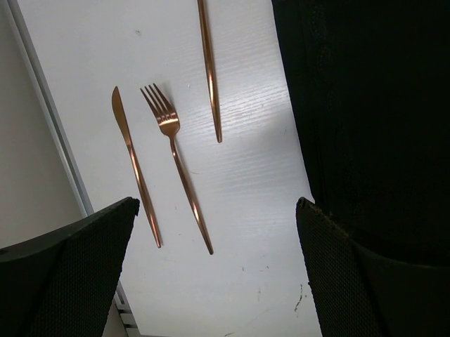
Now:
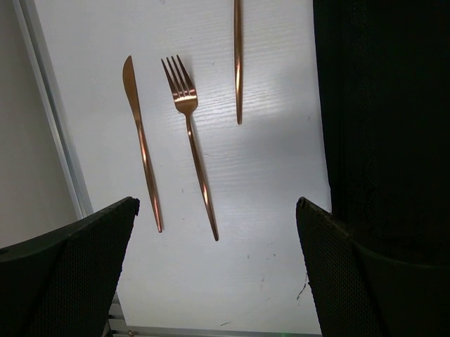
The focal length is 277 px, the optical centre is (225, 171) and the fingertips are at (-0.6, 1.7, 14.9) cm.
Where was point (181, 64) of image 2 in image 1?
[158, 91]
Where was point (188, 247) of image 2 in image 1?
[186, 261]
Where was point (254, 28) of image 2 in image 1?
[223, 50]
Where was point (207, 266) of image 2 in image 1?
[205, 278]
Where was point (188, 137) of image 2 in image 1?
[174, 158]
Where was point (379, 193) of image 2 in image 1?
[363, 203]
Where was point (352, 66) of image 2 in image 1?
[319, 77]
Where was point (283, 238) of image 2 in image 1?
[274, 250]
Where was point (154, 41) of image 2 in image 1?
[136, 70]
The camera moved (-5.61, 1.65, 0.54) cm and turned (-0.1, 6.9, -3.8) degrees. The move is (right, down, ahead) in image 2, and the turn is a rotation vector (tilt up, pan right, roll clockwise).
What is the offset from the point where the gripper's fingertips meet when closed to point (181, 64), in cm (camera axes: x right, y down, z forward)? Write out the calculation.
Match in image 1: (158, 91)
Lens distortion: small
Corrected for the turn = (158, 91) rotated by (0.1, -6.9, 3.8) degrees = (127, 82)
Disparity in x = 127 - 181 = -54 px
Pixels from centre = 127 - 225 = -98 px
Depth = (focal length * move right - pixels from centre * move ahead) / disparity = (277 * (-5.61) - (-98) * 0.54) / (-54) = (-1553.97 - (-52.92)) / (-54) = -1501.05 / (-54) = 27.8 cm
Right of the camera = (x - centre x) * depth / focal length = (181 - 225) * 27.8 / 277 = -4.4 cm
Down from the camera = (y - centre y) * depth / focal length = (64 - 171) * 27.8 / 277 = -10.7 cm
From the fingertips = (right, down, depth) - fingertips = (-4.4, -10.7, 27.8) - (-0.6, 1.7, 14.9) = (-3.8, -12.4, 12.9) cm
If I closed now, would that point be between the fingertips? no
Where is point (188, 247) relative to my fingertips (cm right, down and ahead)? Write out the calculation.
Match in image 1: (186, 261)
Lens distortion: small
Corrected for the turn = (186, 261) rotated by (0.1, -6.9, 3.8) degrees = (145, 259)
Disparity in x = 145 - 188 = -43 px
Pixels from centre = 145 - 225 = -80 px
Depth = (focal length * move right - pixels from centre * move ahead) / disparity = (277 * (-5.61) - (-80) * 0.54) / (-43) = (-1553.97 - (-43.2)) / (-43) = -1510.77 / (-43) = 35.1 cm
Right of the camera = (x - centre x) * depth / focal length = (188 - 225) * 35.1 / 277 = -4.7 cm
Down from the camera = (y - centre y) * depth / focal length = (247 - 171) * 35.1 / 277 = 9.6 cm
From the fingertips = (right, down, depth) - fingertips = (-4.7, 9.6, 35.1) - (-0.6, 1.7, 14.9) = (-4.1, 7.9, 20.2) cm
If I closed now, would that point be between the fingertips? no
